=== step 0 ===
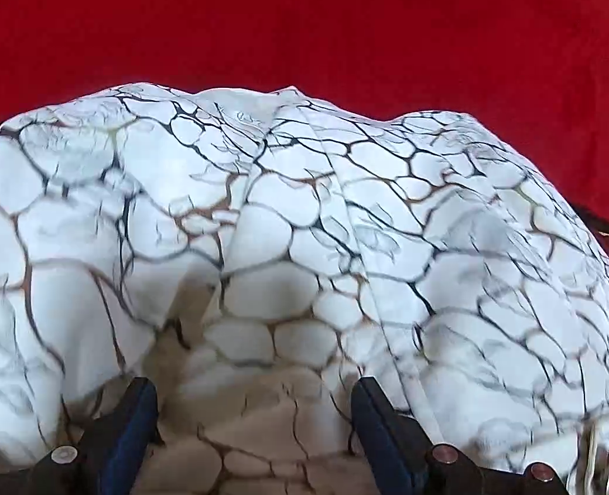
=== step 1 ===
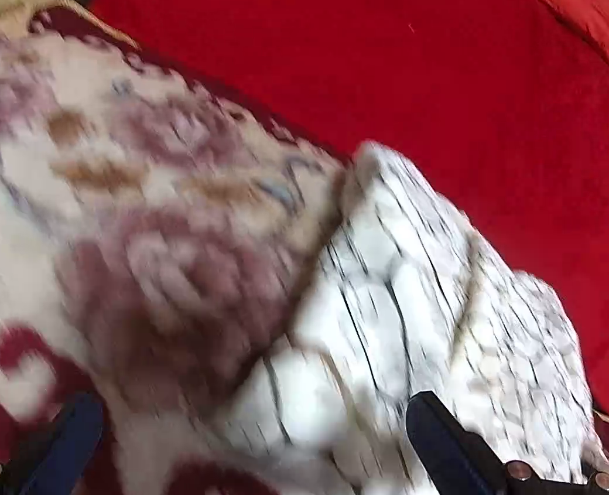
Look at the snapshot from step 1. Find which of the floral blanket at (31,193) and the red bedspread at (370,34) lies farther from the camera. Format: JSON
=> {"value": "red bedspread"}
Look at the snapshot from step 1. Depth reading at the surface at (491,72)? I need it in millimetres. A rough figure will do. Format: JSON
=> {"value_mm": 457}
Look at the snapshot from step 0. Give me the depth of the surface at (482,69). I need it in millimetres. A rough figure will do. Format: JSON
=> {"value_mm": 370}
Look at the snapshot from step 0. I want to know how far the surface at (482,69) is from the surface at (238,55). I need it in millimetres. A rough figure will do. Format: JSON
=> {"value_mm": 292}
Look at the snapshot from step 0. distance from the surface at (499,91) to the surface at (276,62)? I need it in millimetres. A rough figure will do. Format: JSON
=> {"value_mm": 275}
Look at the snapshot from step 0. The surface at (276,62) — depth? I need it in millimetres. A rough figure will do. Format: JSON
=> {"value_mm": 343}
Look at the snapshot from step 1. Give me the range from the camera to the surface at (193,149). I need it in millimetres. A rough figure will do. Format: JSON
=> {"value_mm": 286}
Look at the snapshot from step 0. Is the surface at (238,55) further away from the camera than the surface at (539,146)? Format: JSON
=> {"value": false}
